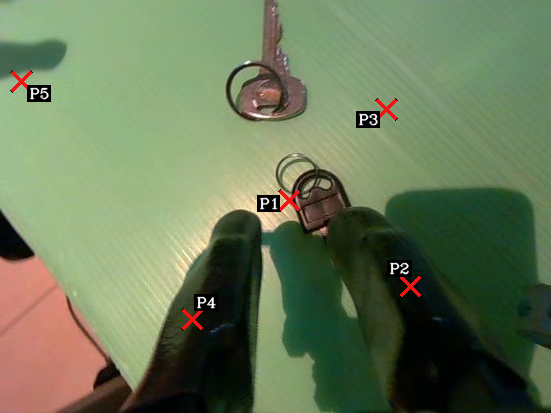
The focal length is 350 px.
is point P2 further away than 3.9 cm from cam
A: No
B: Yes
B

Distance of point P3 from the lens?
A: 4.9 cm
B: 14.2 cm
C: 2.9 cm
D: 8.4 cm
B

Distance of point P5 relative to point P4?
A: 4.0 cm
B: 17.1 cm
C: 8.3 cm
B

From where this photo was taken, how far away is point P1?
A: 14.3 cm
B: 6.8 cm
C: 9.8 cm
A

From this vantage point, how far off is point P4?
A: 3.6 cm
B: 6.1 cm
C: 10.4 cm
B

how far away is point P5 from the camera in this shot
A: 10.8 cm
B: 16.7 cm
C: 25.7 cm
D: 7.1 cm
B

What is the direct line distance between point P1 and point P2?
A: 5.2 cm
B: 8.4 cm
B

